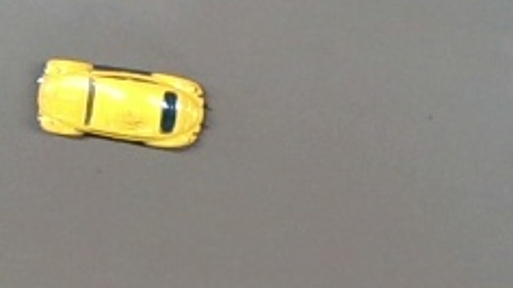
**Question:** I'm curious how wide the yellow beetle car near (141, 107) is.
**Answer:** about 0.044 m

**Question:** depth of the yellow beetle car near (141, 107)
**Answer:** about 0.522 m

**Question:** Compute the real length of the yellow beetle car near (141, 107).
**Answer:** about 0.104 m

